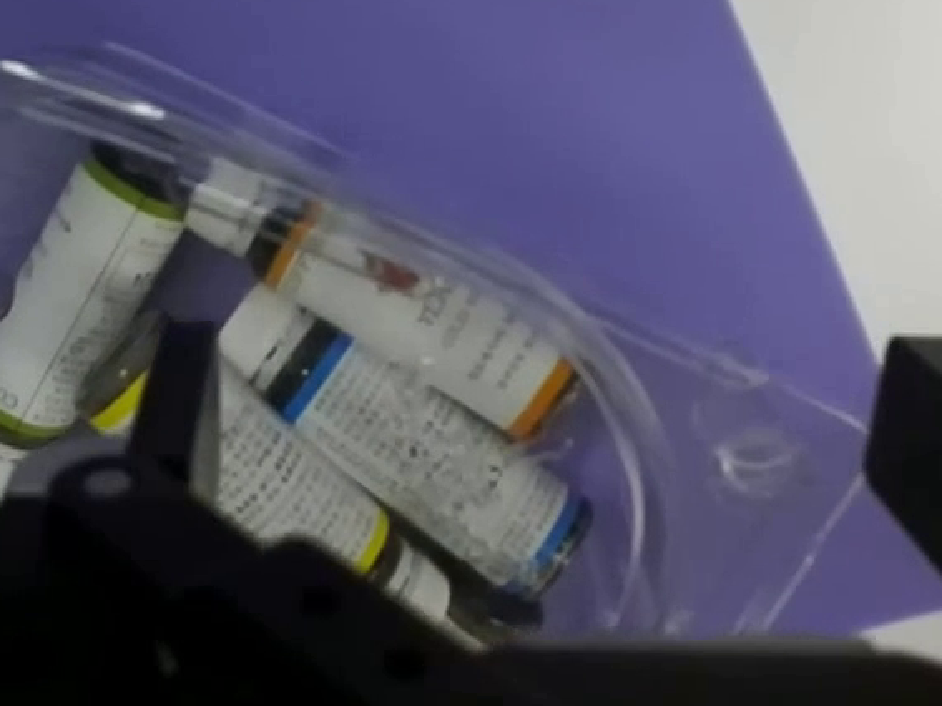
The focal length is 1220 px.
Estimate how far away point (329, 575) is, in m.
0.095
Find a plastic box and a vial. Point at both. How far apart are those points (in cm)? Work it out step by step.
Plastic box: pixel (705, 457), depth ≈ 17.6 cm
Vial: pixel (424, 454), depth ≈ 23.1 cm
Gap across the image ≈ 3.7 cm
Depth gap = 23.1 − 17.6 = 5.5 cm
Total distance = √(gap across the image² + depth gap²) = √(3.7² + 5.5²) = 6.6 cm
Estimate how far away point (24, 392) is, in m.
0.245
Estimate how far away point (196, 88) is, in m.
0.246
